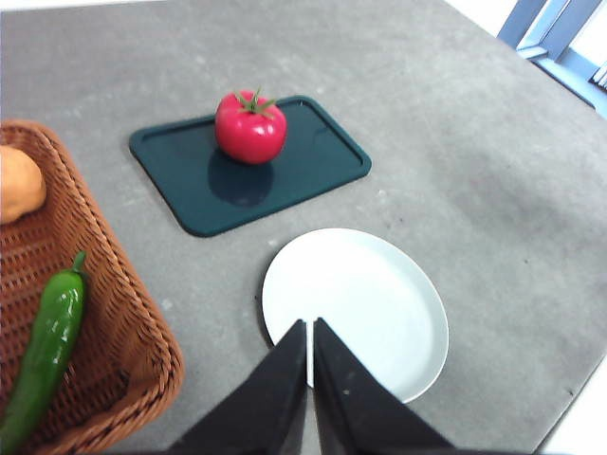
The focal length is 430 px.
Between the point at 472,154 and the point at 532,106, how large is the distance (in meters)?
0.266

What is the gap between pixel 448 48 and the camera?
90.8 centimetres

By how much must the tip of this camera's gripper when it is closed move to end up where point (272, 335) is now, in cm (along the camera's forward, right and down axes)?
(25.9, -3.5, 6.5)

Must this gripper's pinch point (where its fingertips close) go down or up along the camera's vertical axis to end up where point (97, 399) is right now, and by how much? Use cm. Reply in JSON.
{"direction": "down", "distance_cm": 9.7}

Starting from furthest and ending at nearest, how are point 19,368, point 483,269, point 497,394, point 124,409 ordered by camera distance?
point 483,269, point 497,394, point 19,368, point 124,409

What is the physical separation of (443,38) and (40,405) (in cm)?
96.1

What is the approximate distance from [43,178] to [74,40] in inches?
12.51

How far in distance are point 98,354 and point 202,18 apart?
599 mm

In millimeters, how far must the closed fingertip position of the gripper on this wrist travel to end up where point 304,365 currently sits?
22

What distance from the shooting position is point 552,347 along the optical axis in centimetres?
47.1

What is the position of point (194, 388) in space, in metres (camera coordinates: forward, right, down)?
(0.348, -0.093, 0.129)

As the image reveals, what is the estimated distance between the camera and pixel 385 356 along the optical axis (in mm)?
406

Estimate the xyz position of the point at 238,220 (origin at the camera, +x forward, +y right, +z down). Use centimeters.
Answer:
(46.2, -7.7, -0.8)

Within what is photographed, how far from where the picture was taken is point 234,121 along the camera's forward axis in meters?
0.484

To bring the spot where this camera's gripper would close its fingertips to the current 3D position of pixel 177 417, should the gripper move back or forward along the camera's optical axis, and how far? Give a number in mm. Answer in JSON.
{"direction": "forward", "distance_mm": 208}

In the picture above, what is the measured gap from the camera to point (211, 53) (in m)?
0.669

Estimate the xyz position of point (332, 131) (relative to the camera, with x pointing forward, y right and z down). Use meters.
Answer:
(0.615, 0.031, -0.138)

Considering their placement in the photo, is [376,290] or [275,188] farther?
[275,188]

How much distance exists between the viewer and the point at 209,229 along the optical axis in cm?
44.3

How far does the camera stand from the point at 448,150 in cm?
66.5

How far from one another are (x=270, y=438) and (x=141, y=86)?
59.3cm

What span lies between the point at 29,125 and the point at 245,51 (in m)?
0.391

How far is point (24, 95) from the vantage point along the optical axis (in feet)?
1.673

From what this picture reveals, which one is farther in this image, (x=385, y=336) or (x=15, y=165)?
(x=385, y=336)

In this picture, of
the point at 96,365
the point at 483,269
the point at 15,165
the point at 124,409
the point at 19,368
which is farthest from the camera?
the point at 483,269

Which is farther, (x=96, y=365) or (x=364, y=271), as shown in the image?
(x=364, y=271)

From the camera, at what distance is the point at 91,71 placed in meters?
0.569
